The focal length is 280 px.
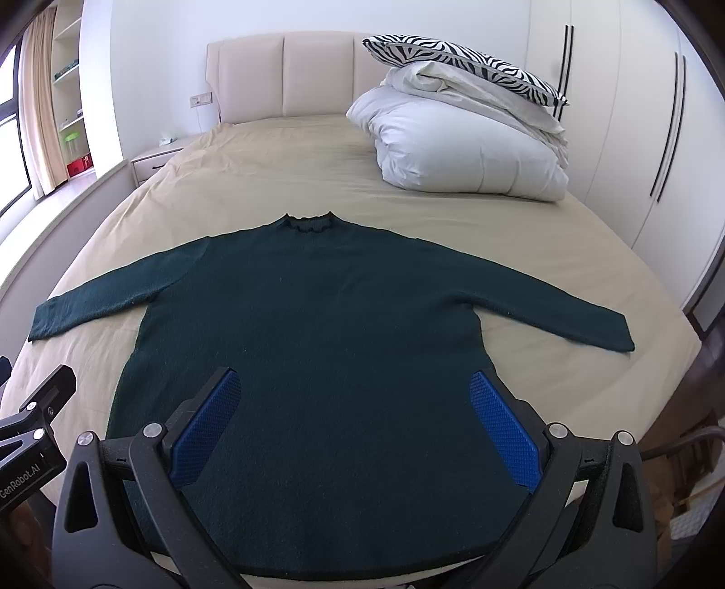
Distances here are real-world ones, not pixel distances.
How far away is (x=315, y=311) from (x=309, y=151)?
0.826 m

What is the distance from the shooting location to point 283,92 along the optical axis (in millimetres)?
1377

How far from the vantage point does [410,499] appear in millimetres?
188

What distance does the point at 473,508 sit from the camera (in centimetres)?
17.6

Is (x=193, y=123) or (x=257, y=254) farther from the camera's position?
(x=193, y=123)

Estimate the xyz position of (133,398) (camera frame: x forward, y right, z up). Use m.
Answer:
(0.219, -0.237, -0.115)

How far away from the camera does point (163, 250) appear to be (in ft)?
1.393

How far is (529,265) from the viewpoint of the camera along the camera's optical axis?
0.500 metres

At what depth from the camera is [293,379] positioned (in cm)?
27.4

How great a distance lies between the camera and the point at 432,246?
501mm

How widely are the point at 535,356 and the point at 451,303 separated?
151 millimetres

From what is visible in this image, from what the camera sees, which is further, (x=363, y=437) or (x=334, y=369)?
(x=334, y=369)

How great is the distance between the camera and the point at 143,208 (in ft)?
1.836

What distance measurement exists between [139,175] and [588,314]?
2.269 metres

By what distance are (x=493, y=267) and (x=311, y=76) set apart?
1.609 m

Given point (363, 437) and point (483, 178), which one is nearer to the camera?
point (363, 437)

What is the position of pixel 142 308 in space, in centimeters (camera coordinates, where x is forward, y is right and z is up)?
(32.1, -30.1, -2.4)
